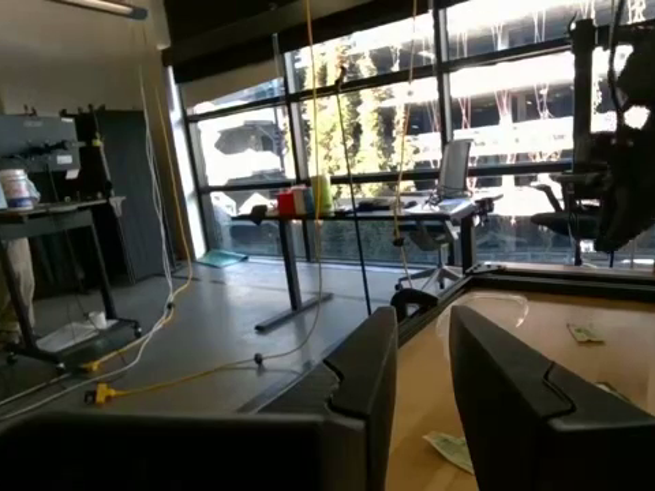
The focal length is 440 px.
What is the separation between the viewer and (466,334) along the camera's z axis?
84 millimetres

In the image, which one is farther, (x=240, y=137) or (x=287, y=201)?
(x=240, y=137)

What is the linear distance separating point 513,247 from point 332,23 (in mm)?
2219

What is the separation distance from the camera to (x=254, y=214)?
2686 mm

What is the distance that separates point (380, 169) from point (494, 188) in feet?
3.017

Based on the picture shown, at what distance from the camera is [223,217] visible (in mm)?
4652

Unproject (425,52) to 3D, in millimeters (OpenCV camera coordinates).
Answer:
(702, -1385, 3114)

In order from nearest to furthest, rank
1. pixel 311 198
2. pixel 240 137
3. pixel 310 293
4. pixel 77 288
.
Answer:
pixel 311 198 < pixel 310 293 < pixel 77 288 < pixel 240 137

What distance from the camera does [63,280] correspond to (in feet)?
12.273

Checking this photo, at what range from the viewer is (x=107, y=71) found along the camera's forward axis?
13.520ft

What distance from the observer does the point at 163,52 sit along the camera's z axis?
4.390m

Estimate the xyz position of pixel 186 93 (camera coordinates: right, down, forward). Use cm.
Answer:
(-138.0, -150.0, 450.5)

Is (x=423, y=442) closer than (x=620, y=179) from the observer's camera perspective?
Yes

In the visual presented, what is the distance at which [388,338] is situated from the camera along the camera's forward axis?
0.083 meters

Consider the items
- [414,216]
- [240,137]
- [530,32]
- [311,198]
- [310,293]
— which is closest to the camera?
[414,216]

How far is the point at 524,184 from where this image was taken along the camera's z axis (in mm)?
2905

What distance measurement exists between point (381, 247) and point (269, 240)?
1268 millimetres

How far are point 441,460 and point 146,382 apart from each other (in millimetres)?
2300

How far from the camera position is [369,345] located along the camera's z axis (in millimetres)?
79

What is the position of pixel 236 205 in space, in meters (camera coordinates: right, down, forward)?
(-0.891, -0.400, 4.512)

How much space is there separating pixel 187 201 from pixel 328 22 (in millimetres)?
2235

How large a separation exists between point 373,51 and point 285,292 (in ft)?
6.526

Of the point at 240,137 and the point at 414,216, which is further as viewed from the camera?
the point at 240,137
